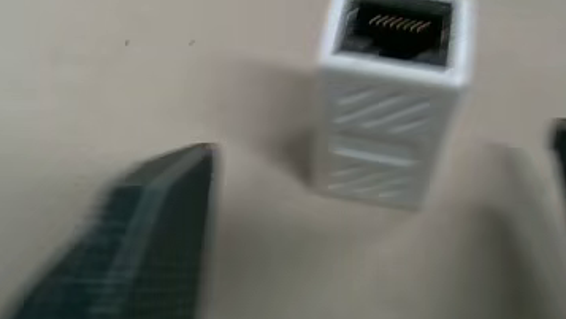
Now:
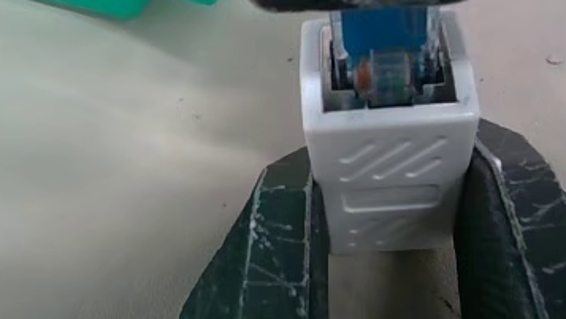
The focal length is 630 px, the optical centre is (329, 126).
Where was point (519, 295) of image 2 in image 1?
on the gripper
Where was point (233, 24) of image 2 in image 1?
out of view
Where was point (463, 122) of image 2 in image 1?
moved
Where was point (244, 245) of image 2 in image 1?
on the gripper
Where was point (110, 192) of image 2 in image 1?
out of view
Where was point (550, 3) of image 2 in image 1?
out of view
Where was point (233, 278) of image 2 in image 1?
on the gripper
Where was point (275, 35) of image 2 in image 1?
out of view
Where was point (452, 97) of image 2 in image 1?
on the gripper
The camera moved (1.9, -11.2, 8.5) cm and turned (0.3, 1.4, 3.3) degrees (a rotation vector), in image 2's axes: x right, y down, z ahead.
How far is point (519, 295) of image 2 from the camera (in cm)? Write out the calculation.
In image 1: it moves with the camera, so can't triangulate
Depth ≈ 6.2 cm
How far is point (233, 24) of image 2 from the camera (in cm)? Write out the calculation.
In image 1: out of view, so can't triangulate
Depth ≈ 12.1 cm
